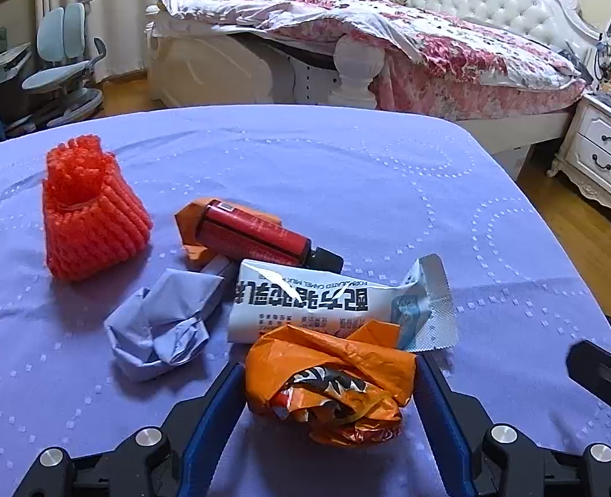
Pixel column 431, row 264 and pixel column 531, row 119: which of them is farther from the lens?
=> pixel column 531, row 119
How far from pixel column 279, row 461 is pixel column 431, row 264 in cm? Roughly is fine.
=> 11 centimetres
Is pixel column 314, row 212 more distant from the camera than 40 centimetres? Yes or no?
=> no
